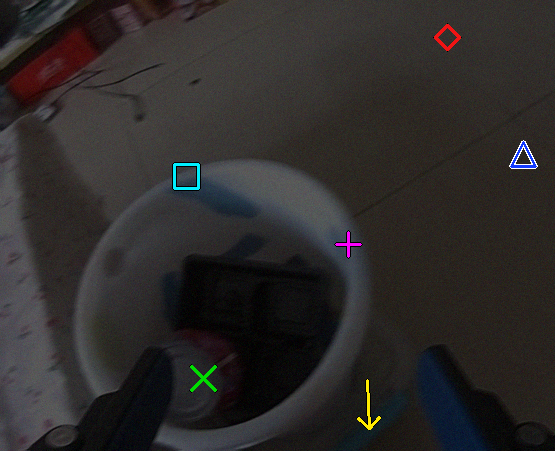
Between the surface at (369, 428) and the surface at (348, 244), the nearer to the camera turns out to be the surface at (348, 244).
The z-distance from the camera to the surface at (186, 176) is 29cm.
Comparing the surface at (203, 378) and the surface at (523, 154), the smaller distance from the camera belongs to the surface at (203, 378).
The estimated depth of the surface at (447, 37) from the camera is 75cm.
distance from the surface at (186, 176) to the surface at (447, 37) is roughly 72cm
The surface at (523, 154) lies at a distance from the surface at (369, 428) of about 49cm.
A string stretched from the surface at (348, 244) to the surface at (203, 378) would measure 12cm.
